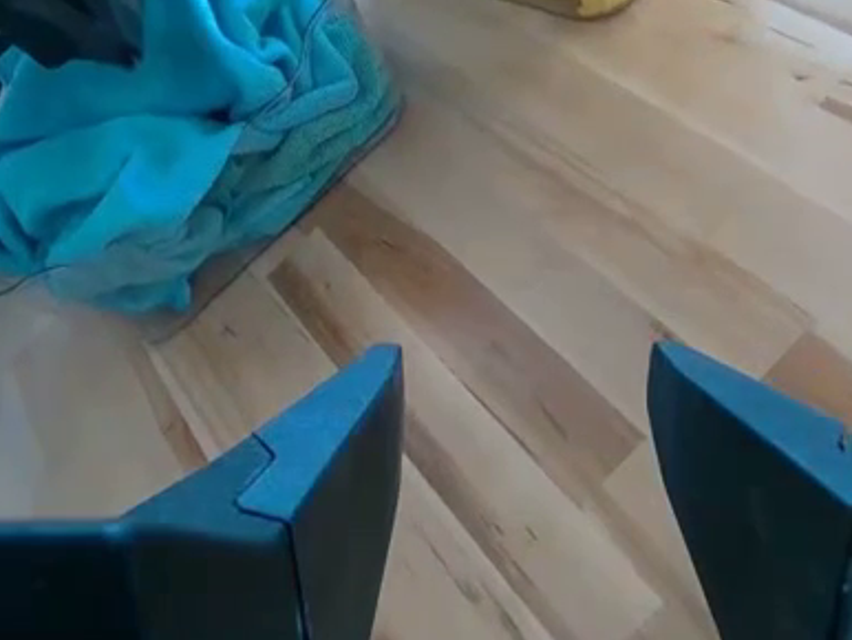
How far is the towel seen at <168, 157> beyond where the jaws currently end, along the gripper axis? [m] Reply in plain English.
The towel seen at <168, 157> lies ahead of the gripper tips, along the gripper axis, by 0.254 m.
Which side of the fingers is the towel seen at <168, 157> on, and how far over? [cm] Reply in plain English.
The side-to-side move that centers the gripper on the towel seen at <168, 157> is 16.2 cm left.
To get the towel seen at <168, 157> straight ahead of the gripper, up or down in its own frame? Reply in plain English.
In gripper coordinates, pointing straight at the towel seen at <168, 157> requires the gripper to move down.
